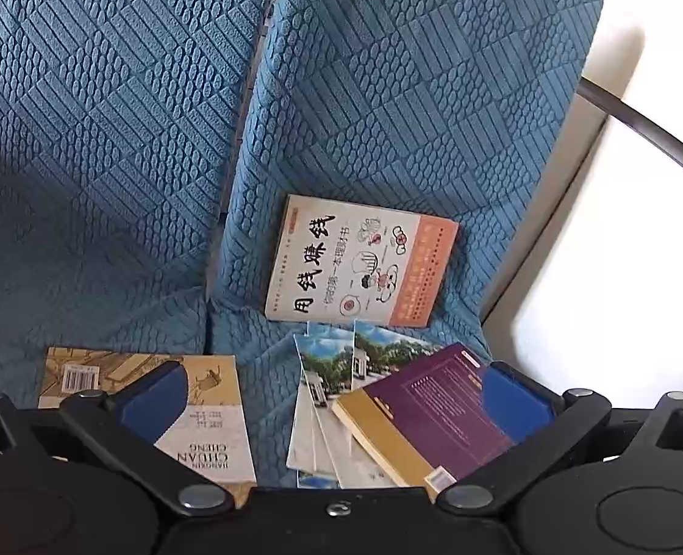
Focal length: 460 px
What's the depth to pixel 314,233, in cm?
Roughly 49.4cm from the viewpoint.
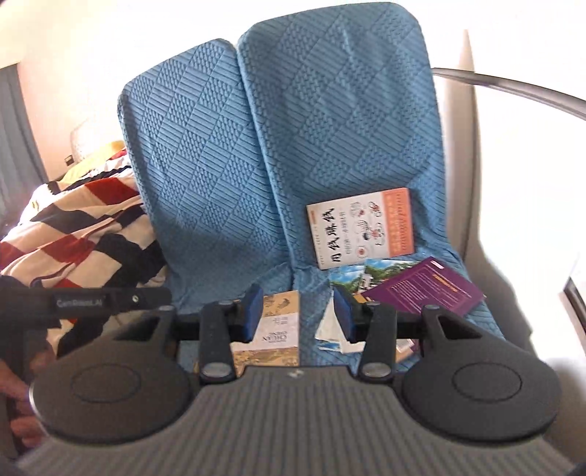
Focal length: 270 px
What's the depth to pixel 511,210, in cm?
Roughly 42.7cm from the viewpoint.
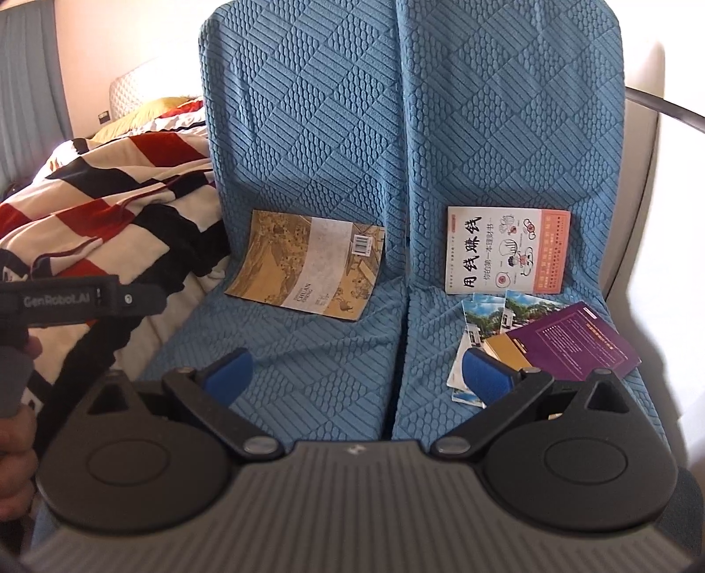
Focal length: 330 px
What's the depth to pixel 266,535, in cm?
Roughly 3.5cm from the viewpoint.
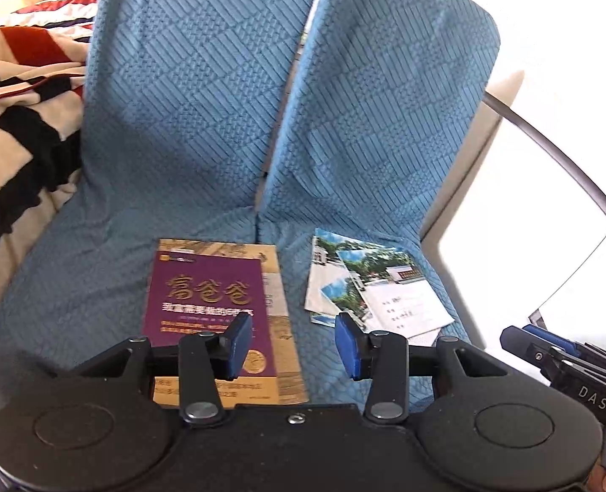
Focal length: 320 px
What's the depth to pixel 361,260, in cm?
Roughly 57.7cm from the viewpoint.
